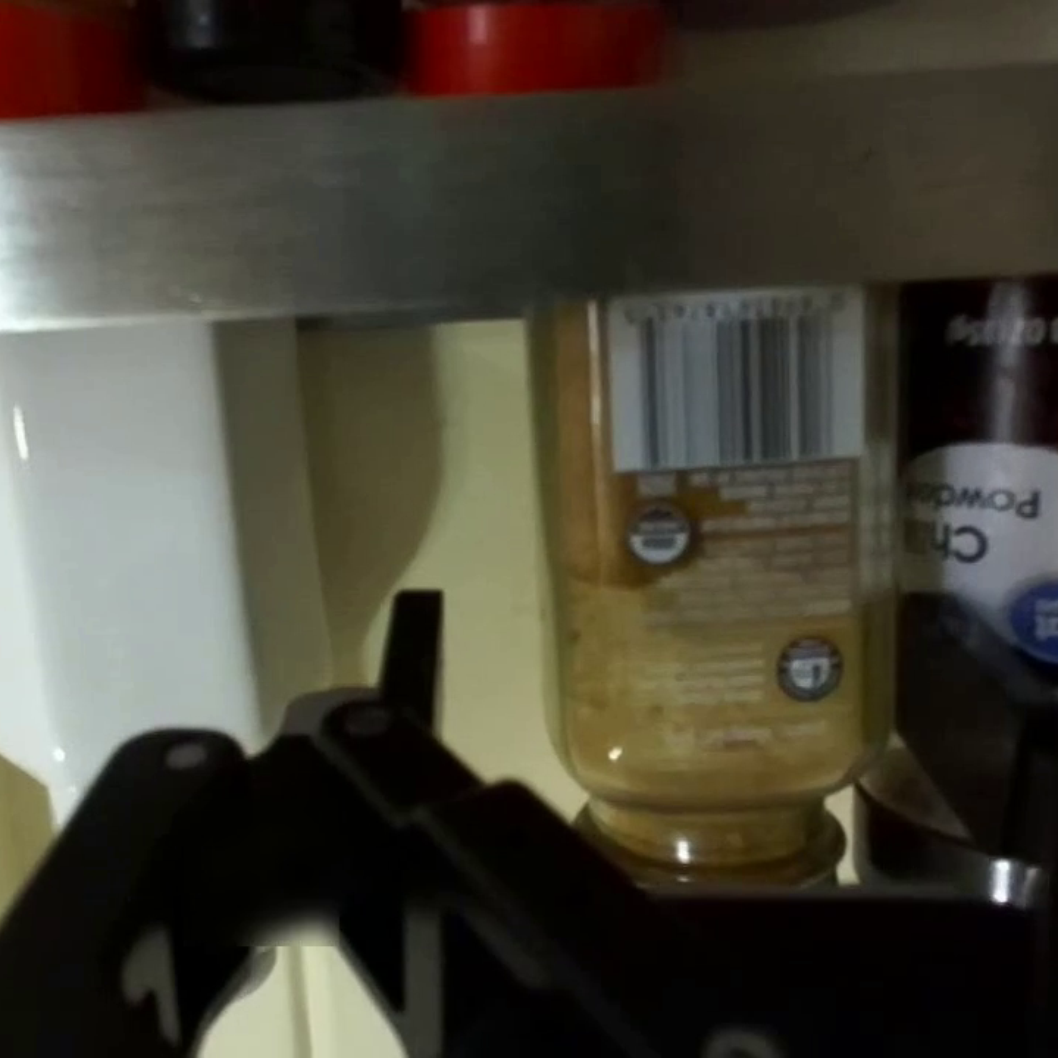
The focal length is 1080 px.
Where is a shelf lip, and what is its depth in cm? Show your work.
Position in the image: (1011, 171)
Edge pixels: (533, 96), (544, 300)
Size in pixels = √((544 − 533)² + (300 − 96)²) = 204 px
True size ≈ 2.4 cm
Distance from the camera = focal length × true size ÷ size in pixels = 1080 × 2.4 ÷ 204 = 12.7 cm
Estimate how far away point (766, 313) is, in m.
0.145
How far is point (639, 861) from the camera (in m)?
0.167
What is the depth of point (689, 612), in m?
0.153
